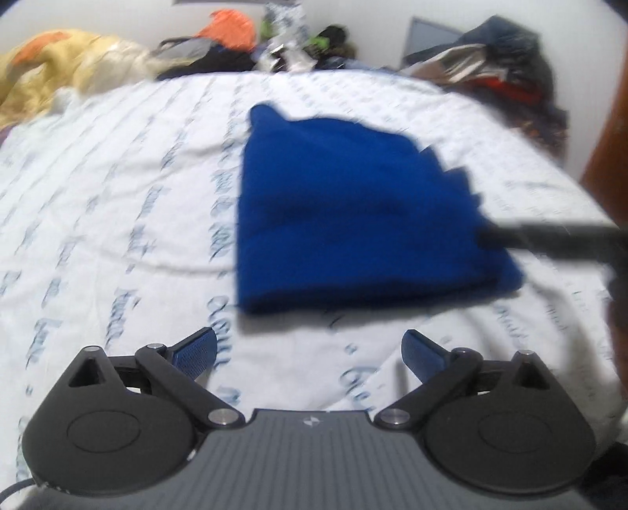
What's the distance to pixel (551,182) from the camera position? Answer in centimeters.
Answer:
roughly 42.6 cm
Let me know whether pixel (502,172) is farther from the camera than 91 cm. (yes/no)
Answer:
no
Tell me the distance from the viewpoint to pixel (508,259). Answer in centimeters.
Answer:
roughly 20.2 cm
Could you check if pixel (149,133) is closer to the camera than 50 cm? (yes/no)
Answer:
yes
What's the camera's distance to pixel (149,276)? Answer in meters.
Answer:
roughly 0.164 m
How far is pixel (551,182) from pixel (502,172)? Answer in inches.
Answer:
roughly 7.1 in
